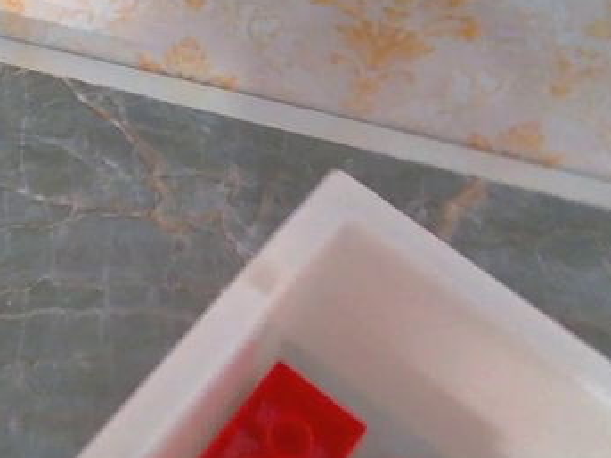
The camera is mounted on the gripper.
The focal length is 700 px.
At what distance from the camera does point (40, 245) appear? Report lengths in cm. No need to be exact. Depth: 23 cm.
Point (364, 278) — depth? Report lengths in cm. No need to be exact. Somewhere near 17 cm.
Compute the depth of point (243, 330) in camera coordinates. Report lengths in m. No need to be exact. Roughly 0.14 m.
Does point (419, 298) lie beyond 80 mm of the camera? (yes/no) yes
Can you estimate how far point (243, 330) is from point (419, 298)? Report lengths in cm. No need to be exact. ~4 cm
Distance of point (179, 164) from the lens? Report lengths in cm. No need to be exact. Maybe 25 cm.
